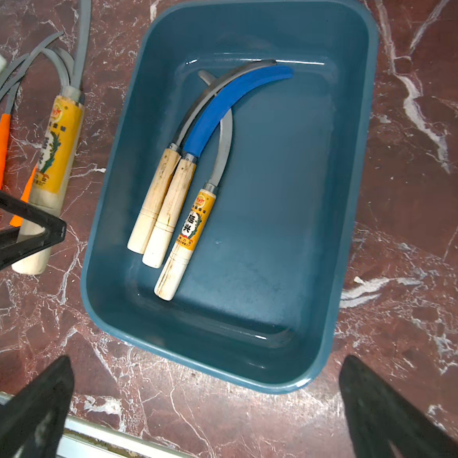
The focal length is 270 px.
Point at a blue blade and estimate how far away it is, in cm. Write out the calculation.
Position in the image: (262, 76)
Edges: (184, 145), (278, 64)
Span in the image = √((278 − 184)² + (145 − 64)²) = 124 px
Physical span ≈ 15.1 cm
Distance from the camera = focal length × physical span / span in the image = 270 × 15.1 / 124 = 32.9 cm
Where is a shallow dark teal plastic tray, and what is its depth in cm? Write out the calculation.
Position in the image: (246, 323)
Edges: (110, 159), (356, 204)
Span in the image = √((356 − 110)² + (204 − 159)²) = 250 px
Physical span ≈ 25.1 cm
Distance from the camera = focal length × physical span / span in the image = 270 × 25.1 / 250 = 27.1 cm
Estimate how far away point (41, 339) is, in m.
0.369
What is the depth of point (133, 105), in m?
0.311
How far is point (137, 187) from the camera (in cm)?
34.0
